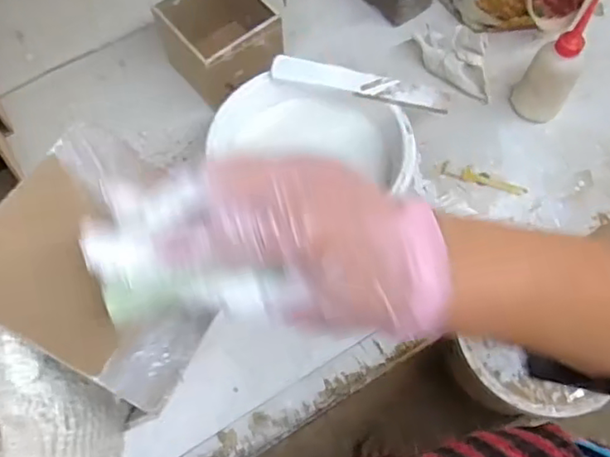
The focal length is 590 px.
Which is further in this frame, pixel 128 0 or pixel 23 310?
pixel 128 0

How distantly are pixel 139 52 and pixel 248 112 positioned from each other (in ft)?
0.805

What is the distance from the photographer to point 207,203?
232mm

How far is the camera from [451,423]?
4.080 ft

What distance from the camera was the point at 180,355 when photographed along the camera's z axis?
27.5cm

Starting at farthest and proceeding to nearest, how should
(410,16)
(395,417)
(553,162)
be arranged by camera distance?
(395,417)
(410,16)
(553,162)

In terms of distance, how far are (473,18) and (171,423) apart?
64.1 cm

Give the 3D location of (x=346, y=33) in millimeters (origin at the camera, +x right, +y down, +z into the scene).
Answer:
(56, -267, 803)

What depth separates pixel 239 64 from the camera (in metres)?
0.722

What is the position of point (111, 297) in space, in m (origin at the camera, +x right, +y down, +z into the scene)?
(-0.081, 0.029, 0.247)

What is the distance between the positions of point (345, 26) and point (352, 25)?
0.011m

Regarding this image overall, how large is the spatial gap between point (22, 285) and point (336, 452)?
1059 millimetres

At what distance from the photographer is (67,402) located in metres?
0.268

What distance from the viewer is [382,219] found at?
0.813ft

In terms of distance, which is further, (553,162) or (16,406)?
(553,162)

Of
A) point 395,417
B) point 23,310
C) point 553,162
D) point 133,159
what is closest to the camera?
point 23,310

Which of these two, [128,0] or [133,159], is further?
[128,0]

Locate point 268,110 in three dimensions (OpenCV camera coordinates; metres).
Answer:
(-0.042, -0.139, 0.691)

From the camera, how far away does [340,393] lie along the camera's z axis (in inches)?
23.96

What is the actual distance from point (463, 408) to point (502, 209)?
0.680 m

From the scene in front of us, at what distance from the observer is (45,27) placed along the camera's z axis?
0.824 meters

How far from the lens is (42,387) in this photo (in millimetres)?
258

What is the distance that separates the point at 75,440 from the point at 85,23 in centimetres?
71.0
